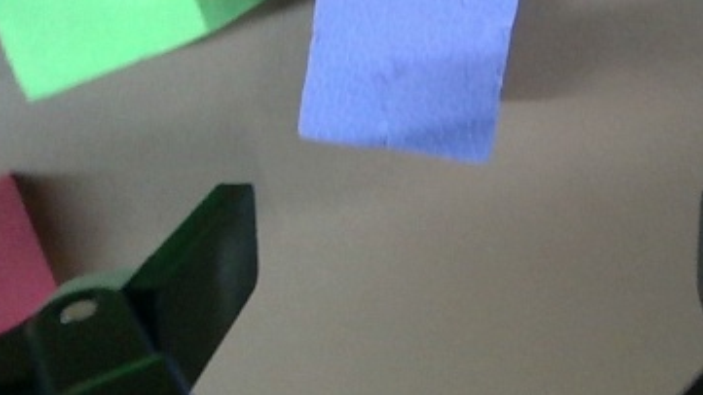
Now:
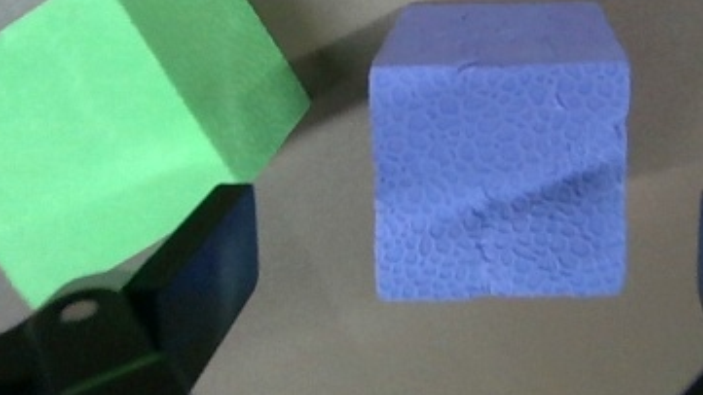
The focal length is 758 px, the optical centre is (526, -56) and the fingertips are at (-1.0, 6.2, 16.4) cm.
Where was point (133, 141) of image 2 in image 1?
out of view
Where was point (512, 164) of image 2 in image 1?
[418, 46]
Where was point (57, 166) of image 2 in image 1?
out of view
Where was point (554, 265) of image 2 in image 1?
[438, 131]
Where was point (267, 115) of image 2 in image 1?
out of view
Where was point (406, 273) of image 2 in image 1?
[323, 117]
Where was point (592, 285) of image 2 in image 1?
[465, 152]
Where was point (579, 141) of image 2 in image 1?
[472, 37]
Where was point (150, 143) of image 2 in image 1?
out of view
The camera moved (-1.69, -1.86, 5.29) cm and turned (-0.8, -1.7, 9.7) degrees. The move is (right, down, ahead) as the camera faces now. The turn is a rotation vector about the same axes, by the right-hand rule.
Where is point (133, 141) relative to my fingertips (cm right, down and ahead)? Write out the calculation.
Match in image 1: out of view, so can't triangulate
Depth by eye ≈ 16.9 cm
Right of the camera = (x - centre x) × depth / focal length = (133 - 526) × 16.9 / 758 = -8.8 cm
Down from the camera = (y - centre y) × depth / focal length = (141 - (-56)) × 16.9 / 758 = 4.4 cm
From the fingertips = (right, down, depth) - fingertips = (-8.8, 4.4, 16.9) - (-1.0, 6.2, 16.4) = (-7.8, -1.8, 0.5) cm
Would the fingertips close on that exact spot? no
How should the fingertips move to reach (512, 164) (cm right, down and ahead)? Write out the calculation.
Match in image 1: (418, 46)
Lens distortion: small
Without the rotation = (418, 46) rotated by (0.8, 1.7, -9.7) degrees = (459, 50)
Disparity in y = 50 - 164 = -114 px
Pixels from centre = 50 - (-56) = 106 px
Depth = (focal length × move down - pixels from centre × move ahead) / disparity = (758 × (-1.86) - 106 × 5.29) / (-114) = (-1409.88 - 560.74) / (-114) = -1970.62 / (-114) = 17.3 cm
Right of the camera = (x - centre x) × depth / focal length = (512 - 526) × 17.3 / 758 = -0.3 cm
Down from the camera = (y - centre y) × depth / focal length = (164 - (-56)) × 17.3 / 758 = 5.0 cm
From the fingertips = (right, down, depth) - fingertips = (-0.3, 5.0, 17.3) - (-1.0, 6.2, 16.4) = (0.7, -1.2, 0.9) cm
Would the fingertips close on that exact spot? maybe
